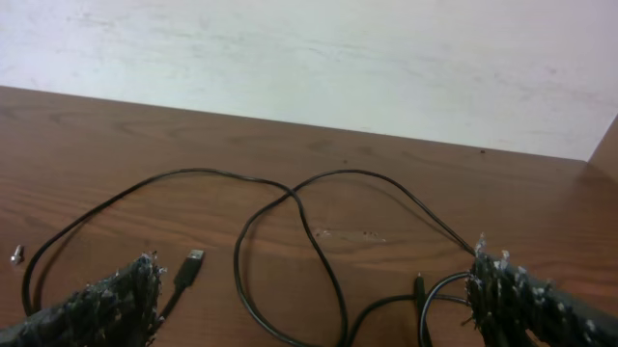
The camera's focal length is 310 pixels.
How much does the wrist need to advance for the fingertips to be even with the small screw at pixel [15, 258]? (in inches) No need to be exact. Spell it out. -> six inches
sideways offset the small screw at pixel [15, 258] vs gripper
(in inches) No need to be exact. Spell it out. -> left by ten inches
